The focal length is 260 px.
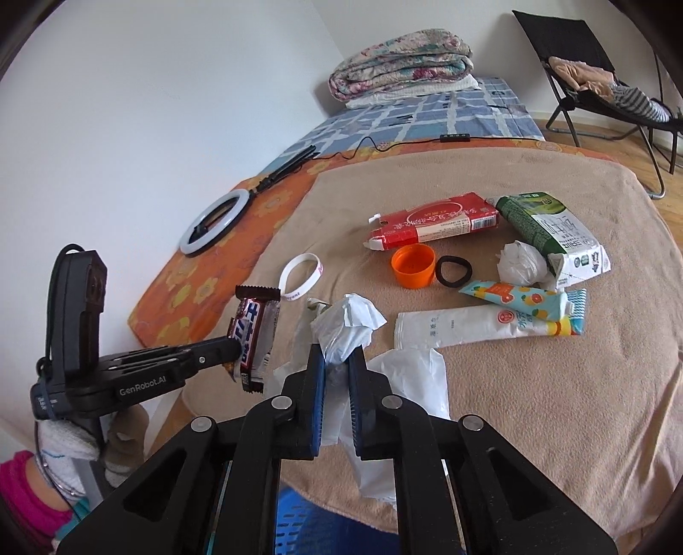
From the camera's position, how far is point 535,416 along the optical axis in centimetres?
13.5

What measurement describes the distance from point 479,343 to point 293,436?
0.18m

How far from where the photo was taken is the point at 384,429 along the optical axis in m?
0.07

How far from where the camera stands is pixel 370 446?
6.3 centimetres

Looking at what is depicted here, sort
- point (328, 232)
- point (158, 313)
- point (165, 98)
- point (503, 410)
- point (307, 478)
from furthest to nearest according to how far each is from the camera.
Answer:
point (165, 98)
point (158, 313)
point (328, 232)
point (307, 478)
point (503, 410)

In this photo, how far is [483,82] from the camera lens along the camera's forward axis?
897mm

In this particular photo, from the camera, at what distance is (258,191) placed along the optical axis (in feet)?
2.18

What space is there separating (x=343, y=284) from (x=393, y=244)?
0.242 ft

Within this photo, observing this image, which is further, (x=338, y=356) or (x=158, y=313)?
(x=158, y=313)

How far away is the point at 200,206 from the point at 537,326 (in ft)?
3.02

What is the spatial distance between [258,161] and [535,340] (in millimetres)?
1072

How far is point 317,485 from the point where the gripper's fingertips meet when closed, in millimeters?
133

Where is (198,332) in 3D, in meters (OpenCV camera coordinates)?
(-0.224, 0.079, 0.381)

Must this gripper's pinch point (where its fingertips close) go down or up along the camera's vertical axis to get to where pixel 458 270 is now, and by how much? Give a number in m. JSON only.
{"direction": "up", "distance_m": 0.051}

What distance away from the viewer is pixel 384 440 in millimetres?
64

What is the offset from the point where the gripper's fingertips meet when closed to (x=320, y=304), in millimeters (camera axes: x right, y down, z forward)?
(-9, -26, 4)

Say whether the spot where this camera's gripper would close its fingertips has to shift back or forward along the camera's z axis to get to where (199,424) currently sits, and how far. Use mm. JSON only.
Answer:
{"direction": "back", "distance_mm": 67}

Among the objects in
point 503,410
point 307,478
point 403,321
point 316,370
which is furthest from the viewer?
point 403,321

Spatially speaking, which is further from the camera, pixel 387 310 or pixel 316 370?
pixel 387 310

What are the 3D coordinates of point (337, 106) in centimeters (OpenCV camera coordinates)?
(1.0, -105.8, 131.6)

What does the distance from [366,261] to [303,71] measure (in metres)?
1.35

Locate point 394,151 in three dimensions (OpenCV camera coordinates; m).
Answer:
(0.129, -0.293, 0.519)

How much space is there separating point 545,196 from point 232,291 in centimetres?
46.7

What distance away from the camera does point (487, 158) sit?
35.0 cm

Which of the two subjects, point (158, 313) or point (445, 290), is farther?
point (158, 313)

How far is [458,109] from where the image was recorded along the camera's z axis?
26.05 inches

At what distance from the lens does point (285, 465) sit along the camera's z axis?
0.18m
